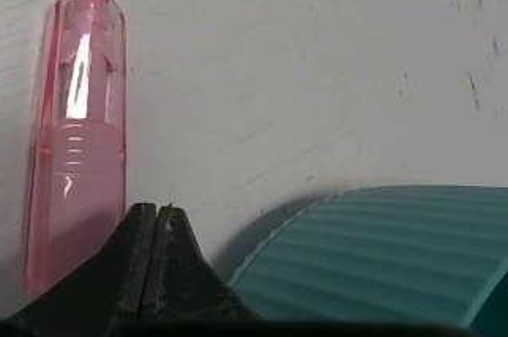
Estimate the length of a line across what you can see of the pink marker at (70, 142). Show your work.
Physical size ≈ 2.6 cm
Opposite edges: (34, 140), (125, 146)
Size in pixels = sqrt((125 - 34)^2 + (146 - 140)^2) = 91 px
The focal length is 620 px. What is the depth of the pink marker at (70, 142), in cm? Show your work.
Depth = focal length * physical size / size in pixels = 620 * 2.6 / 91 = 17.7 cm
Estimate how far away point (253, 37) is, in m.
0.206
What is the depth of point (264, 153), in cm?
20.7
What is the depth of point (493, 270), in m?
0.117
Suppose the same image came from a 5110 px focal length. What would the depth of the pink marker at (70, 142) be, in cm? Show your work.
Depth = focal length * physical size / size in pixels = 5110 * 2.6 / 91 = 146.0 cm
